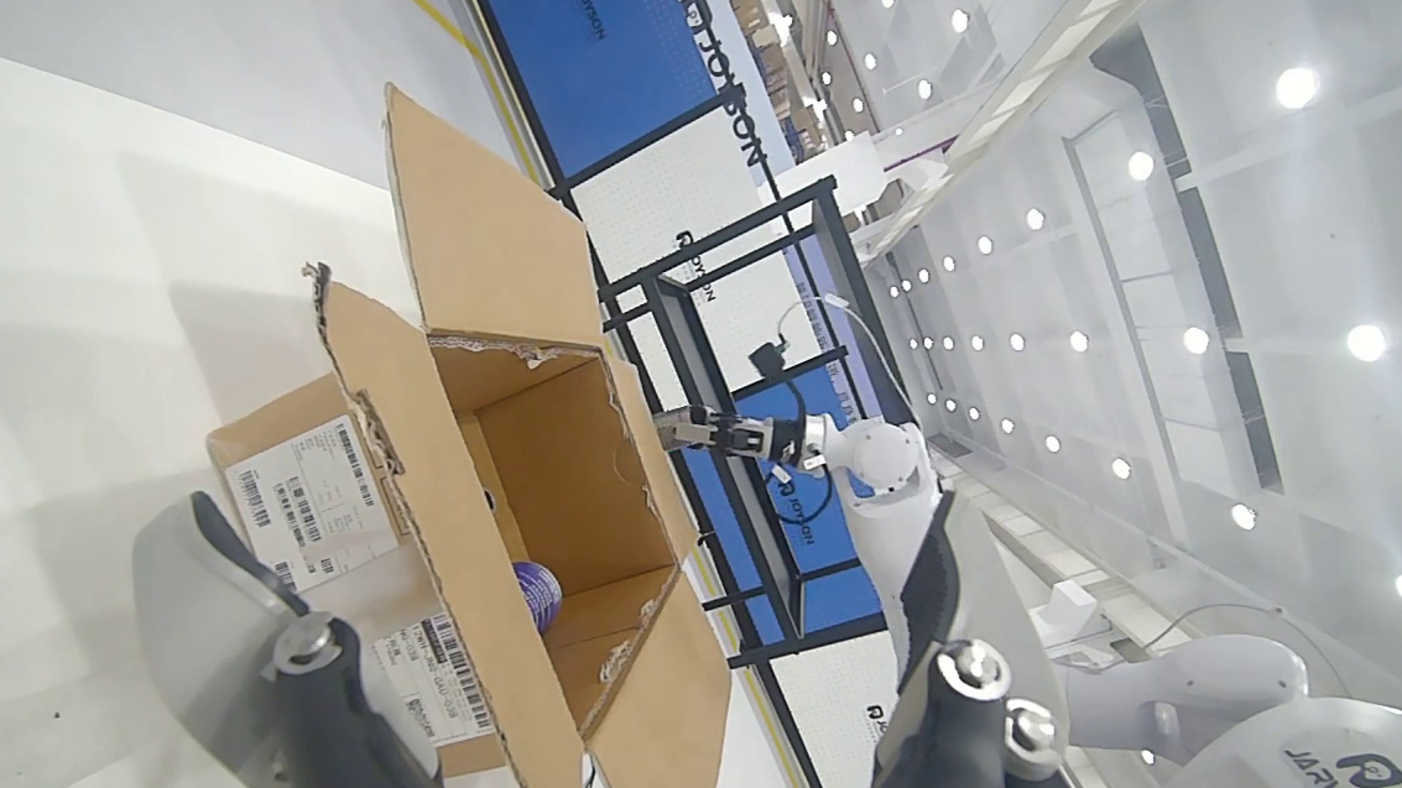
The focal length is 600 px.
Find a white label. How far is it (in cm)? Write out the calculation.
Pixel: (309, 502)
Edge pixels: (283, 443), (341, 572)
Apparent size = sqrt((341 - 283)^2 + (572 - 443)^2) = 141 px
Actual size ≈ 7.6 cm
Depth = focal length * actual size / apparent size = 600 * 7.6 / 141 = 32.3 cm
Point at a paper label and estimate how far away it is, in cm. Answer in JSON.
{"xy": [420, 661], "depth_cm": 31.7}
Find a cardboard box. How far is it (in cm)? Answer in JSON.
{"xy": [507, 438], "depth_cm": 61.9}
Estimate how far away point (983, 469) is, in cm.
621.9
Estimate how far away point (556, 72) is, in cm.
311.7
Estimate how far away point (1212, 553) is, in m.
4.55
